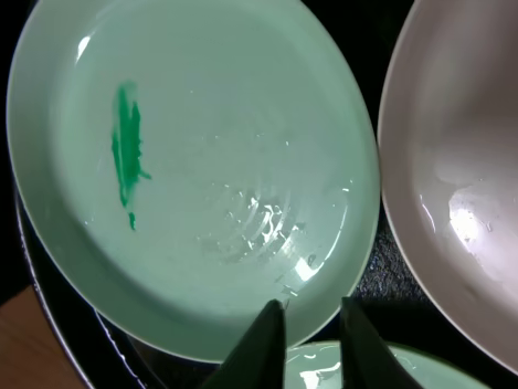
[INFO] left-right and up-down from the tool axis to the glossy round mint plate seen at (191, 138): 5.3 centimetres to the left and 2.7 centimetres up
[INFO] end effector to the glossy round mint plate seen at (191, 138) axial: 9.0 centimetres
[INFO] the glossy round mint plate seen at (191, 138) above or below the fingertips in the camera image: above
